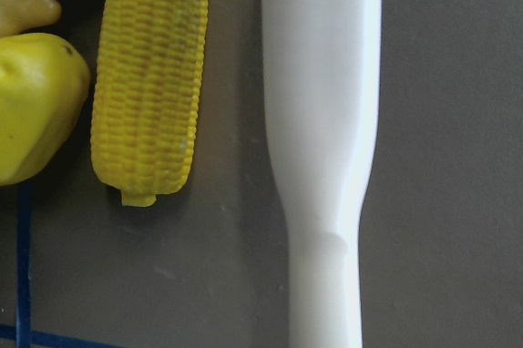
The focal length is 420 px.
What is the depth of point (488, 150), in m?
0.221
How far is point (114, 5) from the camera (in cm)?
20.7
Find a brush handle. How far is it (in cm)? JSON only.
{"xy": [321, 115], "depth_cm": 12.7}
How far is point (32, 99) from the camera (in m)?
0.206
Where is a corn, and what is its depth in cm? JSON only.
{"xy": [148, 88], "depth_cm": 20.8}
